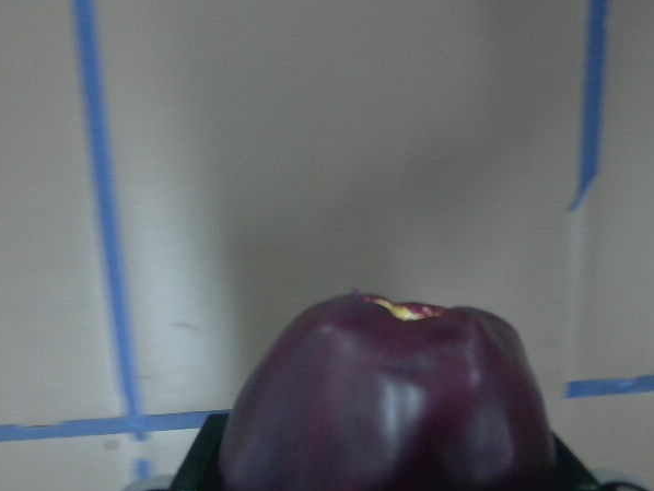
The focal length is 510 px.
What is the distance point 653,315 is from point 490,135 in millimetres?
133

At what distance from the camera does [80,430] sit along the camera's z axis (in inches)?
11.13

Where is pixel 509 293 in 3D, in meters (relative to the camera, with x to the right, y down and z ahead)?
(0.096, 0.025, 0.267)

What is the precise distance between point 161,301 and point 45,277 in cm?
6.1

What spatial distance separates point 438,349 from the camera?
0.148m

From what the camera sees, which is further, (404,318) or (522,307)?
(522,307)

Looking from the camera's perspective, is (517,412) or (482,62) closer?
(517,412)

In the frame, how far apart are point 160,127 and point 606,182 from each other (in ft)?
0.738

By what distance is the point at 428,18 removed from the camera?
0.240 m

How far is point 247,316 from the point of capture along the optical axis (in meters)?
0.270

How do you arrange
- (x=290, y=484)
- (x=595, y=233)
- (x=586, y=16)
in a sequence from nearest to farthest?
1. (x=290, y=484)
2. (x=586, y=16)
3. (x=595, y=233)

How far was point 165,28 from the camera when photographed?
0.791 feet

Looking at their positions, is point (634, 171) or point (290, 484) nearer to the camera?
point (290, 484)

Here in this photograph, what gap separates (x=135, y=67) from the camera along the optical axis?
0.245 m

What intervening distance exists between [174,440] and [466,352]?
19.8cm

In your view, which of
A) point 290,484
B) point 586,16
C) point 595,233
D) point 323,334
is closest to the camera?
point 290,484

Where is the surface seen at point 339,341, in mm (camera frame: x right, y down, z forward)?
(4, 29, 150)

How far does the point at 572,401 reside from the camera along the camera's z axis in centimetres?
27.9

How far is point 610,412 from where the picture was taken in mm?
281

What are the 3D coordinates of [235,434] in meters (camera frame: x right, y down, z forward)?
(-0.025, 0.052, 0.141)

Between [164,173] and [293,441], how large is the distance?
0.541 feet

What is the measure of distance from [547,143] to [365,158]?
0.090m

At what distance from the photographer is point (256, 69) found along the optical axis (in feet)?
0.803
